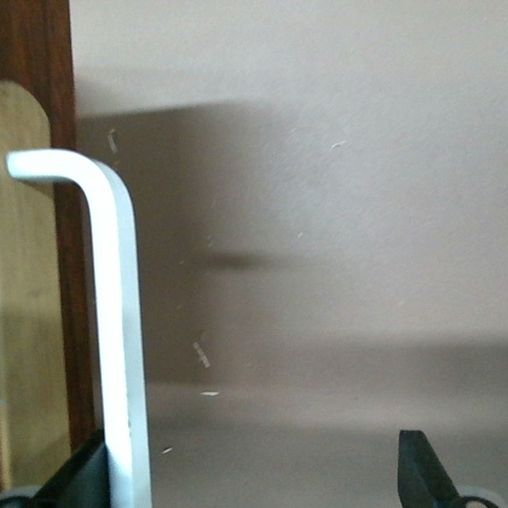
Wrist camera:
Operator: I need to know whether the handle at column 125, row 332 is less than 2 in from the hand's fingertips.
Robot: no
